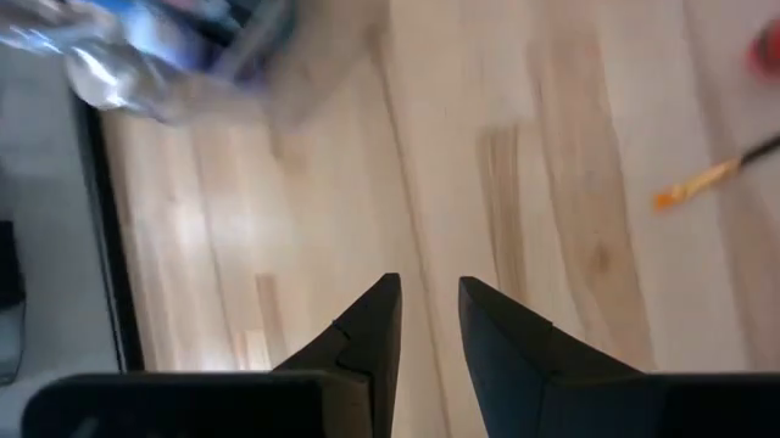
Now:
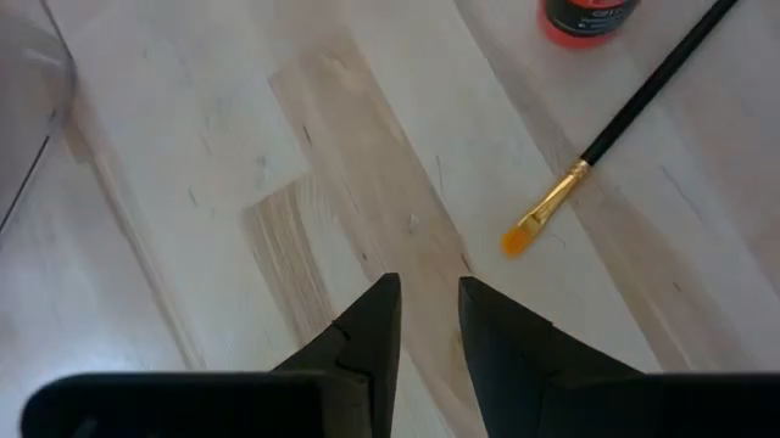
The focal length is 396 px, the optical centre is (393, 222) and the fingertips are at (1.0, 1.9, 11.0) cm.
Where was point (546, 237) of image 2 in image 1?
[689, 205]
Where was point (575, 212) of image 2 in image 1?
[718, 195]
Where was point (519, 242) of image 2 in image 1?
[666, 204]
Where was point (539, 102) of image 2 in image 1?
[721, 108]
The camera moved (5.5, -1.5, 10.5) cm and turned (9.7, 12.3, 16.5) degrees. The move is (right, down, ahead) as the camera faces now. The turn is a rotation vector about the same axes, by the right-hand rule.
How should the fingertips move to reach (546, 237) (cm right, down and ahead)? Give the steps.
Match in image 1: (689, 205)
Lens distortion: small
With the camera's turn undone = (689, 205) rotated by (-9.7, -12.3, -16.5) degrees = (567, 208)
Parallax in y = 208 - 237 = -29 px
Pixels from centre = 208 - 222 = -14 px
Depth = (focal length * move down - pixels from centre * move ahead) / parallax = (396 * (-1.5) - (-14) * 10.5) / (-29) = (-594 - (-147)) / (-29) = -447 / (-29) = 15.4 cm
Right of the camera = (x - centre x) * depth / focal length = (546 - 393) * 15.4 / 396 = 6.0 cm
Down from the camera = (y - centre y) * depth / focal length = (237 - 222) * 15.4 / 396 = 0.6 cm
From the fingertips = (right, down, depth) - fingertips = (6.0, 0.6, 15.4) - (1.0, 1.9, 11.0) = (5.0, -1.3, 4.4) cm
Between the fingers? no
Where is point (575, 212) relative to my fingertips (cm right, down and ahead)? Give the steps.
Match in image 1: (718, 195)
Lens distortion: small
With the camera's turn undone = (718, 195) rotated by (-9.7, -12.3, -16.5) degrees = (585, 193)
Parallax in y = 193 - 212 = -19 px
Pixels from centre = 193 - 222 = -29 px
Depth = (focal length * move down - pixels from centre * move ahead) / parallax = (396 * (-1.5) - (-29) * 10.5) / (-19) = (-594 - (-304.5)) / (-19) = -289.5 / (-19) = 15.2 cm
Right of the camera = (x - centre x) * depth / focal length = (575 - 393) * 15.2 / 396 = 7.0 cm
Down from the camera = (y - centre y) * depth / focal length = (212 - 222) * 15.2 / 396 = -0.4 cm
From the fingertips = (right, down, depth) - fingertips = (7.0, -0.4, 15.2) - (1.0, 1.9, 11.0) = (6.0, -2.3, 4.2) cm
Between the fingers? no
